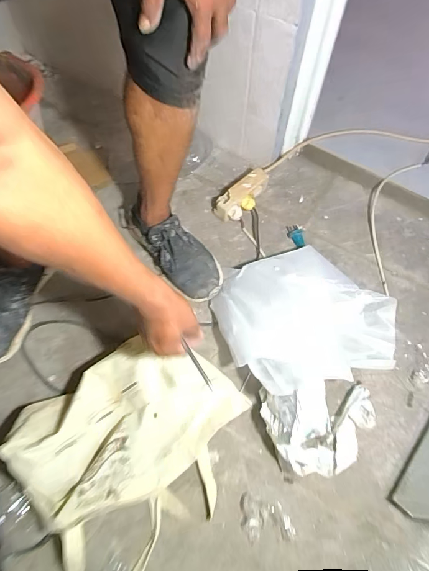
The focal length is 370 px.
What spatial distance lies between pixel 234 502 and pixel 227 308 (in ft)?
1.11

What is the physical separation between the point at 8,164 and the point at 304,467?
0.59 m

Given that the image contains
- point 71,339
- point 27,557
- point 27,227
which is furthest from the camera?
point 71,339

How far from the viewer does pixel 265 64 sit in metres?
0.77

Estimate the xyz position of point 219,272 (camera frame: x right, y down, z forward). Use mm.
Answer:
(10, -29, 805)

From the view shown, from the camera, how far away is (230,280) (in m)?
0.76

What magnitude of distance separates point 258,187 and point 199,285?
1.065 feet

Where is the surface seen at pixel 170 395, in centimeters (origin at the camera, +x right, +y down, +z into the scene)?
(-8.1, 20.1, 67.0)

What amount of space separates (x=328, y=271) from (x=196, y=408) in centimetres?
37.3

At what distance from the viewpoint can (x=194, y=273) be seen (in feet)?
2.56

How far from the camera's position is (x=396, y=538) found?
59.5 centimetres

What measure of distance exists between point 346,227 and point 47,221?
76.7 cm

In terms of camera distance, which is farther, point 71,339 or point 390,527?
point 71,339

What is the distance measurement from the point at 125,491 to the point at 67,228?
0.48 metres

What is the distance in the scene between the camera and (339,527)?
0.60m

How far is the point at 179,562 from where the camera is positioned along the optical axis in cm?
57.1

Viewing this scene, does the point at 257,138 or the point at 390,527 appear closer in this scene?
the point at 390,527

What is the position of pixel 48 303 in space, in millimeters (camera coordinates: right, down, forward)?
(-349, 37, 771)

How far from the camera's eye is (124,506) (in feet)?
1.97

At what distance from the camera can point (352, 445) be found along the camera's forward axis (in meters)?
0.65

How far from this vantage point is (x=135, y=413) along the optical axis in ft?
2.01

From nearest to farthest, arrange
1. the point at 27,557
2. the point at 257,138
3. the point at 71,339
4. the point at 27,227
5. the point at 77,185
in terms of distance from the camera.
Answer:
the point at 27,227, the point at 77,185, the point at 27,557, the point at 71,339, the point at 257,138

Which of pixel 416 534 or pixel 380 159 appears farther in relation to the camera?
pixel 380 159
